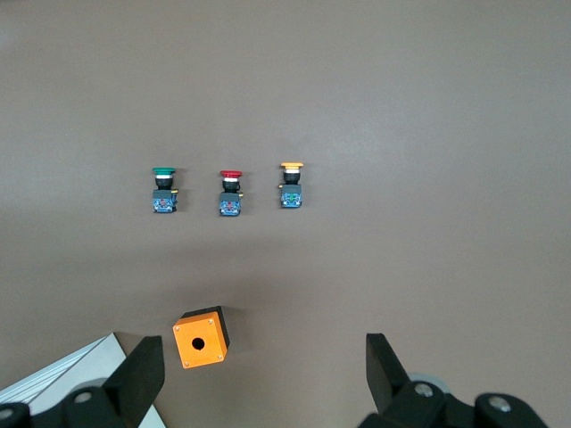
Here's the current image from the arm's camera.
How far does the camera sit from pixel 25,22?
I'd say 595 mm.
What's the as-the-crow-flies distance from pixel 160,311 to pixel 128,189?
Estimated: 233 mm.
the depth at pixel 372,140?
Around 609 mm.
